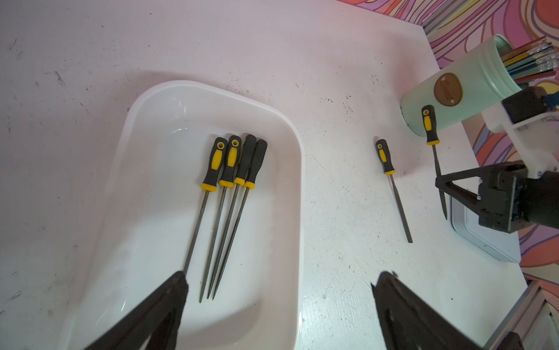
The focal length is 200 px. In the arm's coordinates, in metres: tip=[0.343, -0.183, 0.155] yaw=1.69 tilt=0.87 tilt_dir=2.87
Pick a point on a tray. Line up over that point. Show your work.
Tray: pixel (185, 112)
Going straight down, the gripper lands at: (228, 260)
Offset right in the picture ≈ -0.063 m
Offset up in the picture ≈ 0.146 m
Picture right, in the arm's axes = (cos(yaw), sin(yaw)) = (cos(1.69), sin(1.69)) = (-0.119, 0.993)
Picture up, in the arm's axes = (-sin(yaw), cos(yaw)) = (-0.993, -0.119)
Move = offset right * picture right + offset up * picture up = -0.063 * (-0.119, 0.993) + 0.146 * (-0.993, -0.119) = (-0.137, -0.080) m
Target = tip + move = (0.343, -0.183) + (-0.137, -0.080) = (0.206, -0.263) m
Distance to move = sqrt((-0.137)^2 + (-0.080)^2) = 0.159 m
Lined up before the move (within 0.02 m)? 0.159 >= 0.02, so no
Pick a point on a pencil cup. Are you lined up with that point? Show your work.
Pencil cup: pixel (474, 83)
Going straight down, the gripper lands at: (228, 260)
Offset right in the picture ≈ 0.359 m
Offset up in the picture ≈ 0.249 m
Picture right, in the arm's axes = (cos(yaw), sin(yaw)) = (cos(1.69), sin(1.69)) = (-0.119, 0.993)
Picture up, in the arm's axes = (-sin(yaw), cos(yaw)) = (-0.993, -0.119)
Move = offset right * picture right + offset up * picture up = 0.359 * (-0.119, 0.993) + 0.249 * (-0.993, -0.119) = (-0.290, 0.327) m
Target = tip + move = (0.343, -0.183) + (-0.290, 0.327) = (0.053, 0.144) m
Distance to move = sqrt((-0.290)^2 + 0.327^2) = 0.437 m
Lined up (within 0.02 m)? 0.437 >= 0.02, so no
